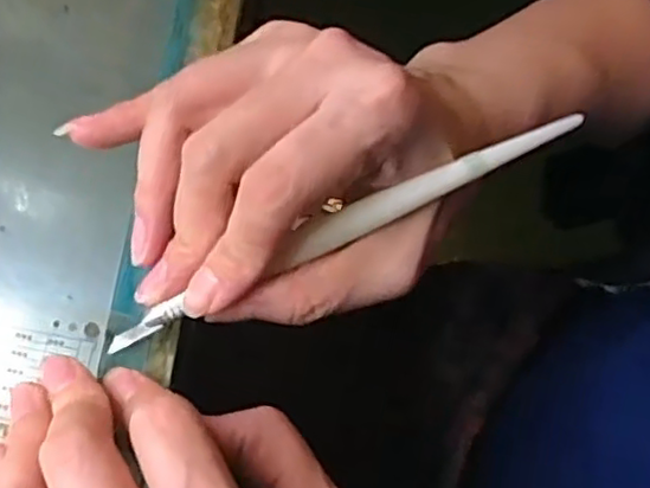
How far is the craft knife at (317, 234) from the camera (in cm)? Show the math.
Edges: (107, 348), (574, 114)
True span across the line of sight ≈ 15.3 cm
Span in pixels = √((574 - 107)² + (348 - 114)²) = 522 px
Focal length ≈ 770 px
Depth = focal length · true span / span in pixels = 770 · 15.3 / 522 = 22.6 cm
